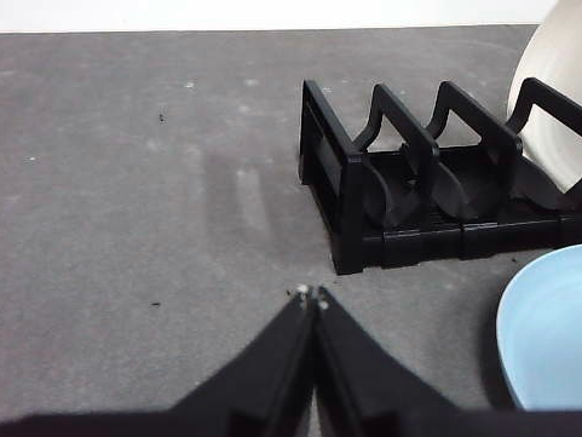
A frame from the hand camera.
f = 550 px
Estimate the real-world distance between the surface at <56, 367> and the surface at <559, 30>. In millimetres, please. Tell me briefly.
Roughly 413 mm.
How far off is the surface at <56, 367> from whoever took this picture (millimetres)? Tell me briefly.
About 265 mm from the camera.
Could you figure out which of the surface at <202, 229> and the surface at <189, 374> is farther away? Tell me briefly.
I think the surface at <202, 229>.
delta depth the surface at <488, 36> vs the surface at <34, 196> (millimetres)? Tell me briefly.
About 366 mm.
What distance is the surface at <513, 120> from the camera at (millimetres)? Tell me briefly.
423 mm from the camera.
I'm wondering how far the surface at <34, 196> is from the surface at <488, 36>. In millimetres, please. Tell me briefly.
Close to 626 mm.
How far is the surface at <202, 229> from the surface at <189, 374> (millimetres)? Tell me briefly.
116 mm
What's the range from the camera to the surface at <559, 30> (millimetres)? Tell me briefly.
The depth is 416 mm.
